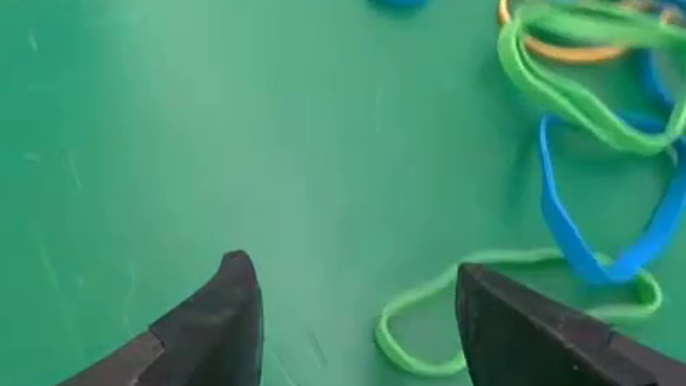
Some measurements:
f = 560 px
Please verify whether the lens is less than 2 inches from the spot at (472, 267). -> nope
From this vantage point, how far off is the spot at (246, 111)? In inches, please. Number only. -> 6.6
Which one is deeper in the image, the spot at (671, 147) or the spot at (456, 251)? -> spot at (671, 147)
how far between the spot at (456, 251) and the spot at (51, 267)
In inches, please. Number only. -> 4.2
What's the spatial distance between the spot at (330, 333) and the spot at (246, 111)? In inches, please. Number only. -> 2.7
Taking 10 inches as the threshold, is the spot at (330, 333) beyond it from the camera? -> nope
How far does the spot at (241, 217) lie from the point of view of this shot? In inches, please. Number only. -> 6.0
